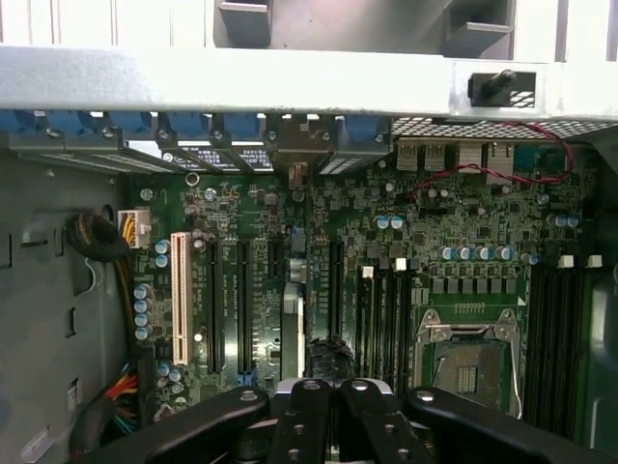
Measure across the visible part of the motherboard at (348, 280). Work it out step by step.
Physical size ≈ 27.4 cm
Edges: (135, 283), (531, 279)
Apparent size = sqrt((531 - 135)^2 + (283 - 279)^2) = 396 px
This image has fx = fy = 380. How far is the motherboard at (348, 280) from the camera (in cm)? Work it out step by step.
Distance from the camera = focal length * physical size / apparent size = 380 * 27.4 / 396 = 26.3 cm
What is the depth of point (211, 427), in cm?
8.6
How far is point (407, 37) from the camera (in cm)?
26.6
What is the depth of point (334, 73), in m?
0.104
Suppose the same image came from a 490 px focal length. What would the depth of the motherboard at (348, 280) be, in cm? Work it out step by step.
Distance from the camera = focal length * physical size / apparent size = 490 * 27.4 / 396 = 33.9 cm
